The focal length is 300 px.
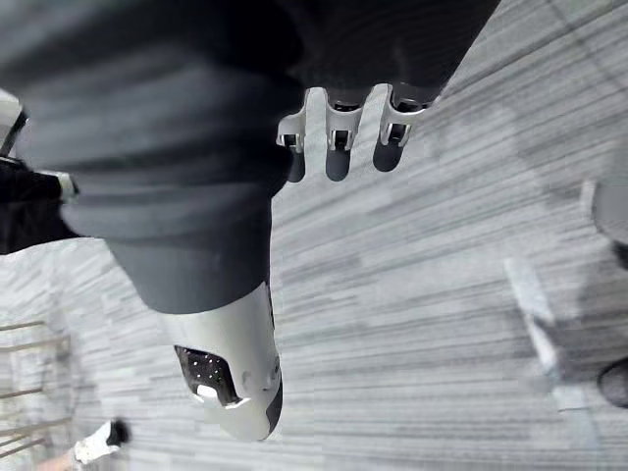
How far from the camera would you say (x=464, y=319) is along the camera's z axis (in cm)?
53.4

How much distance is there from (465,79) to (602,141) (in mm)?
228

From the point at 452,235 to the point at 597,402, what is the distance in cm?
32.4

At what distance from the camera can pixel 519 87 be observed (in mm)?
481

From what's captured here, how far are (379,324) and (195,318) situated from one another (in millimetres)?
577

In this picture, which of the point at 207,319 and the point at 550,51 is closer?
the point at 207,319

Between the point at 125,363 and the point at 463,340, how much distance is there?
1.173m

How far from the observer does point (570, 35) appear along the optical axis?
44.4 cm

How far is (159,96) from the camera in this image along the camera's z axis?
4.1 centimetres

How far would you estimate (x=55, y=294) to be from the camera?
1.469 meters

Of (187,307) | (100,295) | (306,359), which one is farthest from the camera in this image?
(100,295)

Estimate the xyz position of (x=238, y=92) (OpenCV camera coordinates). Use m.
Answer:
(-0.010, -0.022, 0.043)

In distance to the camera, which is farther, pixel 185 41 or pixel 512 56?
pixel 512 56

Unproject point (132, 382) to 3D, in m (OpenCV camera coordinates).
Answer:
(-0.644, 0.509, 1.106)

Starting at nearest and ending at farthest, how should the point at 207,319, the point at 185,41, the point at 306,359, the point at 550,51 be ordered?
the point at 185,41, the point at 207,319, the point at 550,51, the point at 306,359

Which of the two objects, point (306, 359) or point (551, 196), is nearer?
point (551, 196)

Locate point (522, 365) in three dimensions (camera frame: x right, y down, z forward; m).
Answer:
(0.357, 0.198, 0.490)

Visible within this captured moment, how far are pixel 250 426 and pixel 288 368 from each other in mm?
658

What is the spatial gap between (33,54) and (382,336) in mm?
645

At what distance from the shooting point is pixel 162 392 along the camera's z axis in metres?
1.017

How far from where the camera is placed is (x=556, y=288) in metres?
0.463

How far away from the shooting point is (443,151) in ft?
1.791

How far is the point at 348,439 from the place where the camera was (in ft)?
2.147
